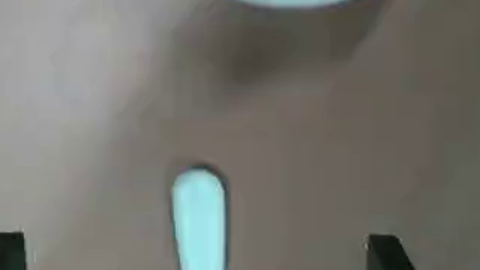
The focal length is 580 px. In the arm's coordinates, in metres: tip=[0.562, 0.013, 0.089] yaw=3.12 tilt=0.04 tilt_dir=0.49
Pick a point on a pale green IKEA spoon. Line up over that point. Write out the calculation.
Pale green IKEA spoon: at (195, 192)
Going straight down, the gripper lands at: (223, 138)
Gap right in the image ≈ -0.012 m
Gap up in the image ≈ -0.024 m
Image right, in the arm's axes = (cos(yaw), sin(yaw)) = (cos(3.12), sin(3.12)) = (-1.000, 0.022)
Image up, in the arm's axes = (-sin(yaw), cos(yaw)) = (-0.022, -1.000)
Move = gap right · image right + gap up · image up = -0.012 · (-1.000, 0.022) + (-0.024) · (-0.022, -1.000) = (0.013, 0.024) m
Target = tip + move = (0.562, 0.013) + (0.013, 0.024) = (0.575, 0.037) m
Length of the move = √(0.013² + 0.024²) = 0.027 m
Lined up before the move (within 0.02 m)? 0.027 ≥ 0.02, so no
